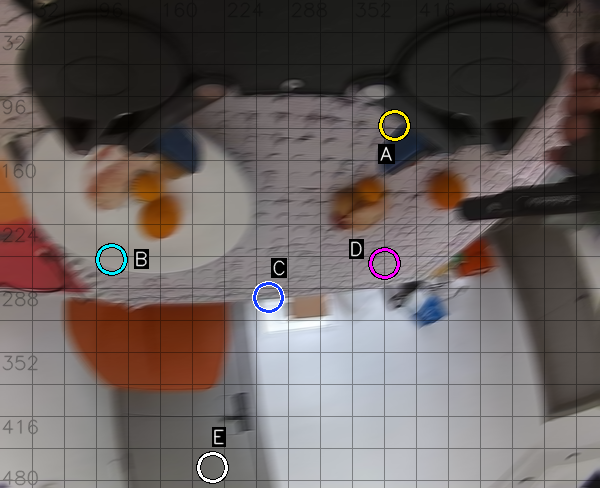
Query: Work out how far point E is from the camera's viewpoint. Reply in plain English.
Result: In camera coordinates, point E has a depth of 1139mm.
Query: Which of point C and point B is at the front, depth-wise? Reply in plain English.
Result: Point C and point B differ in depth, and the closer of them is point B.
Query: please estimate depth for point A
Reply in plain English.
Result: The distance from the camera to point A is 213mm.
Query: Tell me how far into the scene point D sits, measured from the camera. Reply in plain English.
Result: Looking through the camera, point D is about 465mm away.
